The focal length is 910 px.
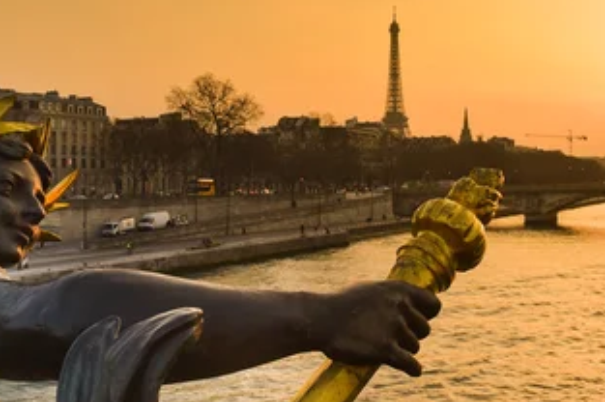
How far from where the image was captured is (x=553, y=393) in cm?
1363

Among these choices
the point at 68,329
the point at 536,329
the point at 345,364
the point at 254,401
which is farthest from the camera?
the point at 536,329

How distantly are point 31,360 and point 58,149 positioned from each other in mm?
82083

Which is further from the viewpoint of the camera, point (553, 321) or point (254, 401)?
point (553, 321)

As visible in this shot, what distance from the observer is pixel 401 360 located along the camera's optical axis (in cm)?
158

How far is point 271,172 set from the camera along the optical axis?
6449 cm

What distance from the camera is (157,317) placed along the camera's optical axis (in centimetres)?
125

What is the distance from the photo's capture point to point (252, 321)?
1.45m

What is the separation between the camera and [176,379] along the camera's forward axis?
139 centimetres

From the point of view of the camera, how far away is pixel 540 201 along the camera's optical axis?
5782 centimetres

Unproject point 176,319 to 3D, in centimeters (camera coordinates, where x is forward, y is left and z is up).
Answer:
(123, 17, -16)

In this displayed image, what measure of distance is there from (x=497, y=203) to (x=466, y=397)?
1169cm

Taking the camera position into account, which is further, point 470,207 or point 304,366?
point 304,366

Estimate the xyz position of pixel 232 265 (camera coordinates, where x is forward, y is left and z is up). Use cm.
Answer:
(3238, 245, -229)

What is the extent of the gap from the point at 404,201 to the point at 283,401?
46.5 metres

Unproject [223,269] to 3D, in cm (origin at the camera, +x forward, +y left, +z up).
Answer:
(3103, 267, -232)

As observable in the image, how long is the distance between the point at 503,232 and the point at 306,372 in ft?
126

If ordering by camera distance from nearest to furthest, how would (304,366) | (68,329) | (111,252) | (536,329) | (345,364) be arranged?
(68,329) → (345,364) → (304,366) → (536,329) → (111,252)

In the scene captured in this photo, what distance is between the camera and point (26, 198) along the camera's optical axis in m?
2.08

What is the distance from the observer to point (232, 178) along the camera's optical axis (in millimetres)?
56913

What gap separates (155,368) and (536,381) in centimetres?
1393

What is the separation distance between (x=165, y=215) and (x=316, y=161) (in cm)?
2612

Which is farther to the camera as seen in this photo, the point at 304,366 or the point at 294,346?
the point at 304,366
